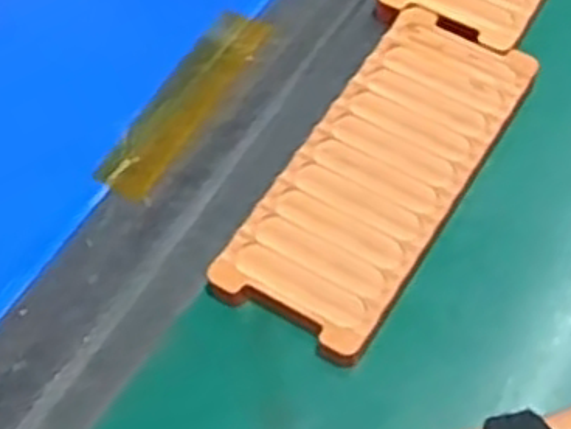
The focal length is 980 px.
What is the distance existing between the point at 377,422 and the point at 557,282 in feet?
0.334

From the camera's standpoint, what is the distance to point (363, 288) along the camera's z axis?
40.8 centimetres

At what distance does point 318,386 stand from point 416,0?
0.647ft

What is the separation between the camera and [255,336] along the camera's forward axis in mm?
420

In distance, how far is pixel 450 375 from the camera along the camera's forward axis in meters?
0.403

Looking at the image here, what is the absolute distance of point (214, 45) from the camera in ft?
1.632

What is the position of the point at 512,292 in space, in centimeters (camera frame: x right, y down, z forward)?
(10.0, 3.4, 41.8)

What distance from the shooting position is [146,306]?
426 millimetres

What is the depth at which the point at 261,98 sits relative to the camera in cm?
47.6

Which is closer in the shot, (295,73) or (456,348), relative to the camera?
(456,348)

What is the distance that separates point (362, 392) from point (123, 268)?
11.8 cm

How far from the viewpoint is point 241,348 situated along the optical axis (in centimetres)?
41.7

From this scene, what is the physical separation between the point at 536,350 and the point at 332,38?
0.621 feet

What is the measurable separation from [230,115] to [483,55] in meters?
0.124

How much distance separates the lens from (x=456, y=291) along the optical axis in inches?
16.49

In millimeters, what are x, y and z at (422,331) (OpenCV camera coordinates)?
(59, 50, 411)

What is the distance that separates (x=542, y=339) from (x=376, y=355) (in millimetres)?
72

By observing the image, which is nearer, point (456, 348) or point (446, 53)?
point (456, 348)

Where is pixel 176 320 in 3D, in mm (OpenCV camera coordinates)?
(-46, 45, 423)

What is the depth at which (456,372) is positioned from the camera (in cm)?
40.3
